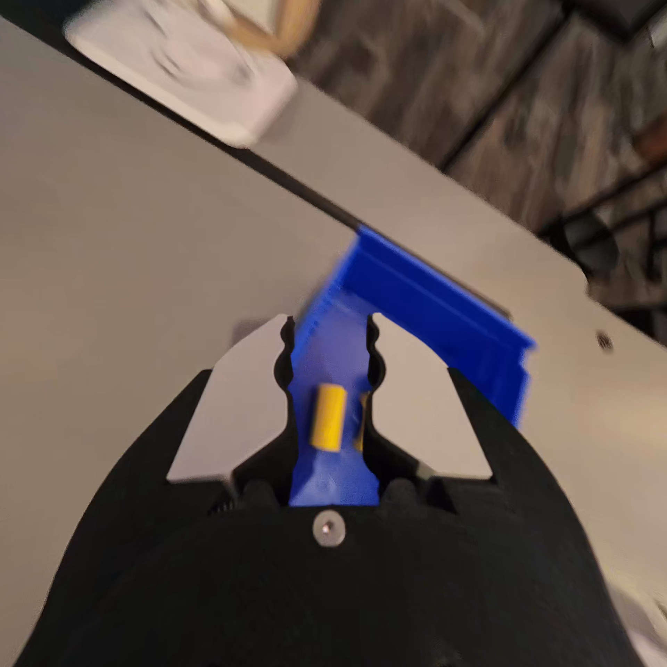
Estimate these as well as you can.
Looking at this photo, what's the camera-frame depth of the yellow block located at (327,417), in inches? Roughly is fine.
11 inches
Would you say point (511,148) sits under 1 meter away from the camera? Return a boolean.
False
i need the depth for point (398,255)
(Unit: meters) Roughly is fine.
0.27 meters
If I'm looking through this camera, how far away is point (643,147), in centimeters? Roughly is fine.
191 centimeters
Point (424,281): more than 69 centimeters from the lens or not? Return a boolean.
False
